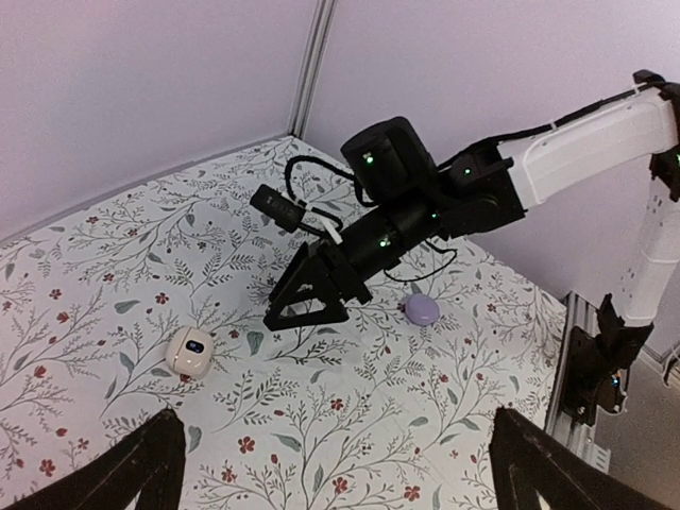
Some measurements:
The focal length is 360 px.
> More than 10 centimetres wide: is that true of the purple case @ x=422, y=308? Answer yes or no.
no
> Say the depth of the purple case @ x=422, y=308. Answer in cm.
47 centimetres
